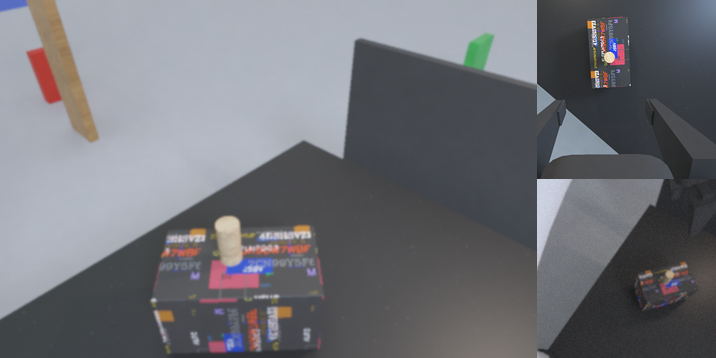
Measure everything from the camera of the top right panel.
<question>How far away from the viewer does the cylinder sit (inches)?</question>
<answer>About 15.5in.</answer>
